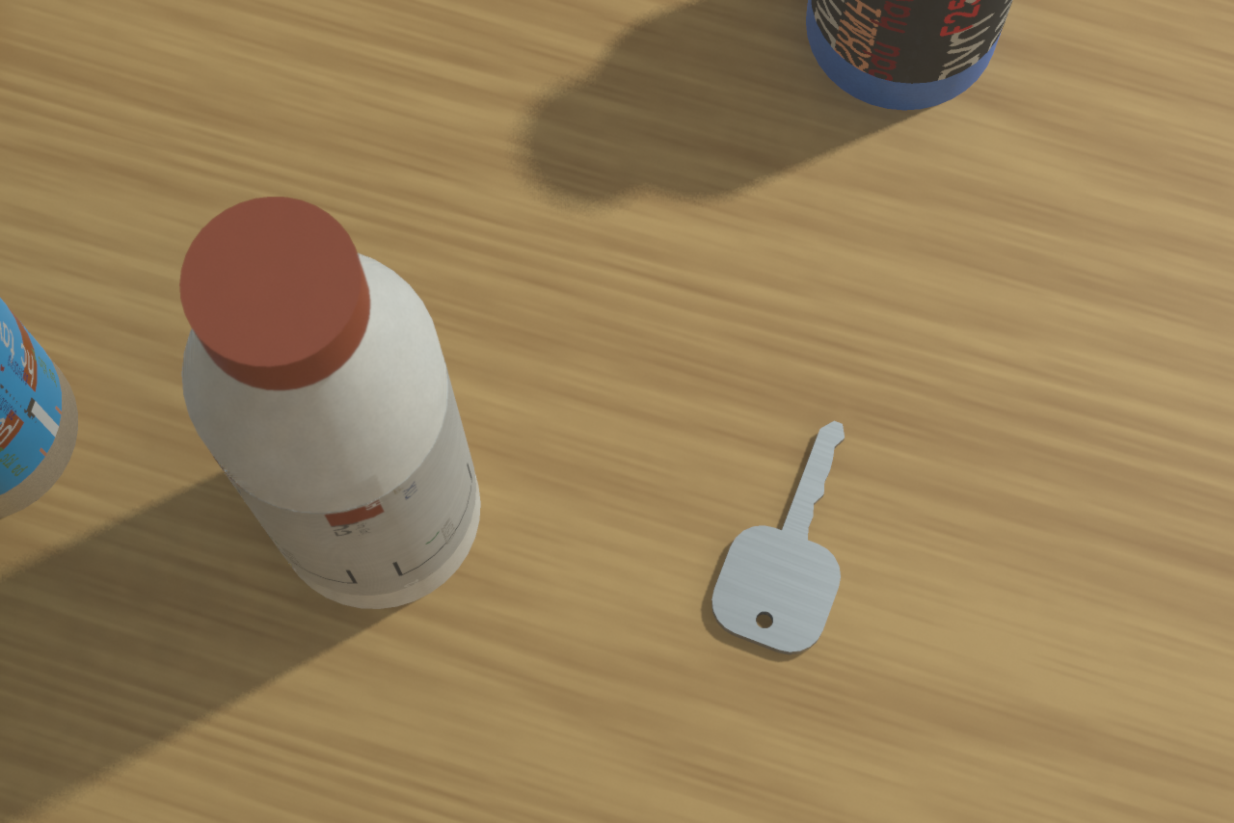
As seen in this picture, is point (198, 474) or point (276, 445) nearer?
point (276, 445)

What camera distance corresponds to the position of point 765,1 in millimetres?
524

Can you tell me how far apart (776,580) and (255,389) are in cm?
16.0

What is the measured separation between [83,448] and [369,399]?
149mm

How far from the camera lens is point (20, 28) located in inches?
20.59

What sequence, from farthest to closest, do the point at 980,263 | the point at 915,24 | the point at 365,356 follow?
1. the point at 980,263
2. the point at 915,24
3. the point at 365,356

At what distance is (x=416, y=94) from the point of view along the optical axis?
0.517 metres

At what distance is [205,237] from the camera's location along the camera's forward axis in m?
0.345

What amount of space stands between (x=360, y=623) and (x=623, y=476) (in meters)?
0.070

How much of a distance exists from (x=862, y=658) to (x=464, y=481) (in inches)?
4.03

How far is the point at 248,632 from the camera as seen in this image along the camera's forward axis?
1.565 ft

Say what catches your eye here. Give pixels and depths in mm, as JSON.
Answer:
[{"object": "key", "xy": [783, 569], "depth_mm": 477}]

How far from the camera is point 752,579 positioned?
476mm

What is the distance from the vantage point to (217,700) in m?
0.472

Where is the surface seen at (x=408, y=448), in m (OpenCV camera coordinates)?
(-0.038, 0.007, 0.382)

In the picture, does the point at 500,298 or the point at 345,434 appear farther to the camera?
the point at 500,298

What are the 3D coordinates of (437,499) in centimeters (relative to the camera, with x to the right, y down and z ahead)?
(-3.7, 1.8, 42.4)

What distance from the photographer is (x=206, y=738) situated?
47.0cm
